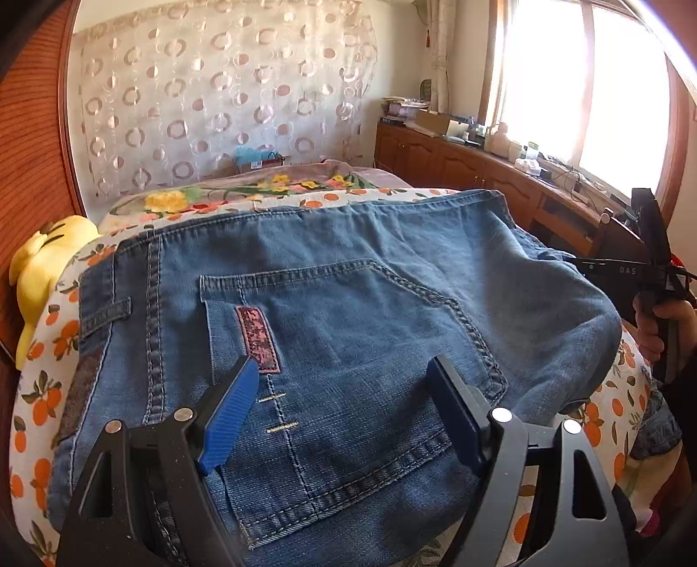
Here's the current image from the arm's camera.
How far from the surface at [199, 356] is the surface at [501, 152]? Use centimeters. 177.8 cm.
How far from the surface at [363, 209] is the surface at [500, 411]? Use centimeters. 20.6 cm.
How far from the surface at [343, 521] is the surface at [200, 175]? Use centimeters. 198.8 cm.
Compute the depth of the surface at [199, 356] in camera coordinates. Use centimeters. 11.7 cm.
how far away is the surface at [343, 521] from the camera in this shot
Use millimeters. 76 mm.
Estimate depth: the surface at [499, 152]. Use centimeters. 126.9 cm.
